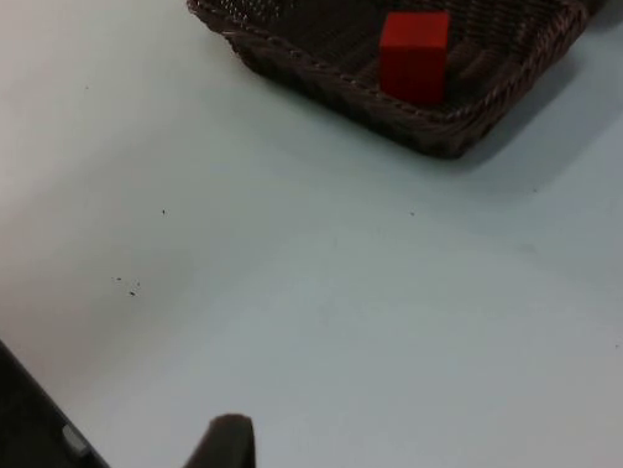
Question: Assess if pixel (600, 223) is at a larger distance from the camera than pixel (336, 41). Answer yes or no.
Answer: no

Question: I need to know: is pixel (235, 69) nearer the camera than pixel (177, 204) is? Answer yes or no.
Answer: no

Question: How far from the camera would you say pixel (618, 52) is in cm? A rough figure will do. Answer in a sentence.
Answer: That's 66 centimeters.

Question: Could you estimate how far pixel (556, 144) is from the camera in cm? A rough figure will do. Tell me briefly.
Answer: Close to 58 centimeters.

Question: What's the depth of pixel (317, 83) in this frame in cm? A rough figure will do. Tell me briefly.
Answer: Somewhere near 58 centimeters.

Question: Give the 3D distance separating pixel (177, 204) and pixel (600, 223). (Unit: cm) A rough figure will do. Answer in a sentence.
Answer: I'd say 30 centimeters.

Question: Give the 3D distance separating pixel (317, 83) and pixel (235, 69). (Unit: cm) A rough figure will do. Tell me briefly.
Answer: 12 centimeters

